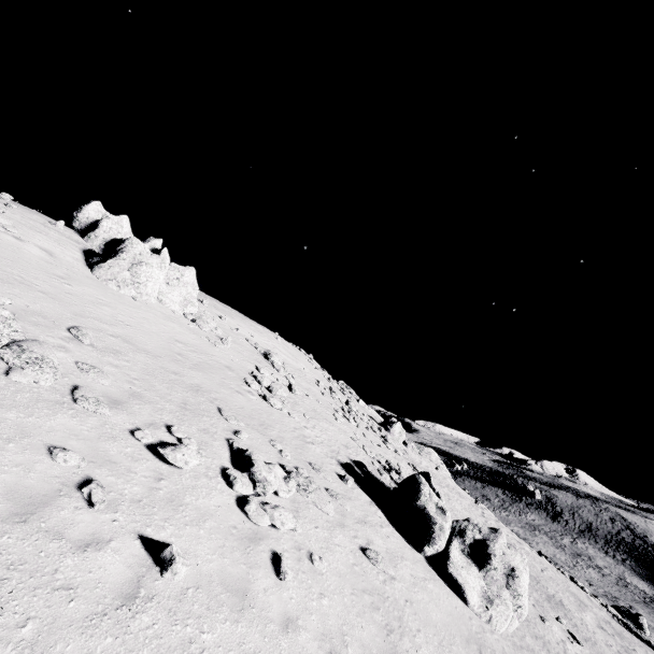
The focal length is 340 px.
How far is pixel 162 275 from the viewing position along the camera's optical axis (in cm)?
1998

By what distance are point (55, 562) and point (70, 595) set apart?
0.61m

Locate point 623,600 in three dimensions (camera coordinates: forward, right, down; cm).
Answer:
(5345, 4595, 4247)

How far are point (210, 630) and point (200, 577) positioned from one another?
3.25 ft

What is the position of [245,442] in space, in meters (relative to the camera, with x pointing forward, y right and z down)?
(12.99, -3.03, 4.35)

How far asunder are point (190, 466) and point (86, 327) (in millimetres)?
7207

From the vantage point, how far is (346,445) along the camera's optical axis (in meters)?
21.3

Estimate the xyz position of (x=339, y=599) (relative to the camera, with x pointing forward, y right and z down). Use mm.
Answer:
(8816, 323, 6917)

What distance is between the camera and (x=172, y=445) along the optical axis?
9.49 m

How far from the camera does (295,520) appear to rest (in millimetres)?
10163

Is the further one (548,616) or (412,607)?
(548,616)

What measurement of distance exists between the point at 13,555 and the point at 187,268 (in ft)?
67.1

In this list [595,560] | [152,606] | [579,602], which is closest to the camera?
[152,606]

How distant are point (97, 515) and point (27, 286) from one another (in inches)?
406

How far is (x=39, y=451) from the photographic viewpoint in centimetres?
712

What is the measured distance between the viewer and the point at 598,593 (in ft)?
173

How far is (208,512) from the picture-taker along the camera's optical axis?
337 inches

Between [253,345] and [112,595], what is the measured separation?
2178 centimetres

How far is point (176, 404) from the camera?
1217 centimetres

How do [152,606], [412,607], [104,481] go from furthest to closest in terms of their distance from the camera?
[412,607]
[104,481]
[152,606]

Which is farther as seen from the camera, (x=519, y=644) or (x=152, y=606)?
(x=519, y=644)

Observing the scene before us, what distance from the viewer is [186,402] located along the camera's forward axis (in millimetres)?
12744

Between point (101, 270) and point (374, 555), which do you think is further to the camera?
point (101, 270)
